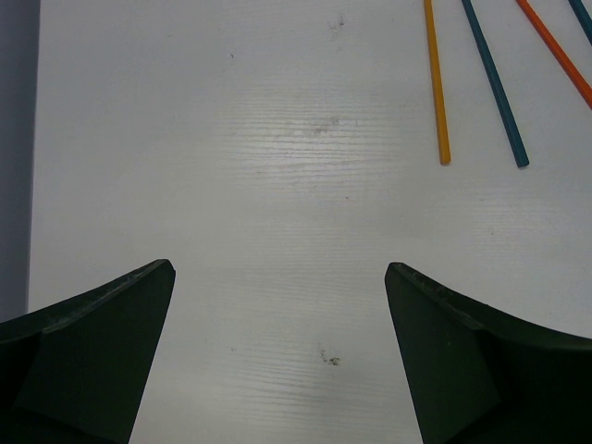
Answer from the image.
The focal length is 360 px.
Question: Imagine showing someone this image flipped left-to-right; which object would they see farther right, the orange chopstick at (560, 55) or the yellow chopstick at (435, 60)?
Answer: the yellow chopstick

Question: If a sheet were pulled sideways across the picture so it covered the yellow chopstick at (435, 60) before the orange chopstick at (560, 55), which side would it come from, right or left?
Answer: left

